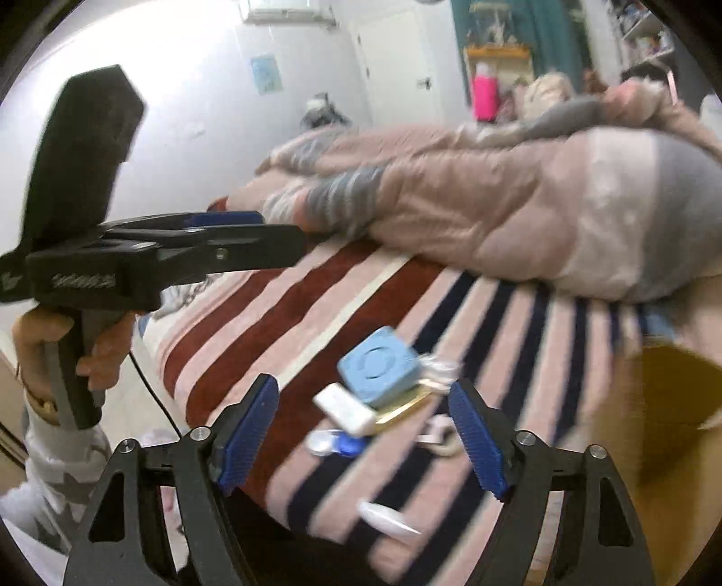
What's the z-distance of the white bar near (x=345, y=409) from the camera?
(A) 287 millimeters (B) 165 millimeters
(A) 287 millimeters
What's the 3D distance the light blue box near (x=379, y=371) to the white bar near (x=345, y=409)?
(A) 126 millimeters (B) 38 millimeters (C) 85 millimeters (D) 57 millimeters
(D) 57 millimeters
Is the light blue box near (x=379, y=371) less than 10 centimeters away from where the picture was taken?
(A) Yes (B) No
(B) No
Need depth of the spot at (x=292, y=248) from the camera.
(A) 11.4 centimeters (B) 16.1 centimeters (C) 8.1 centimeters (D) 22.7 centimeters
(A) 11.4 centimeters
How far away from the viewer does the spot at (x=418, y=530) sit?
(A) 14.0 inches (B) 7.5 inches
(B) 7.5 inches
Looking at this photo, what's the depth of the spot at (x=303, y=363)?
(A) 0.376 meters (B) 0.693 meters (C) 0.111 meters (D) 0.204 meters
(A) 0.376 meters
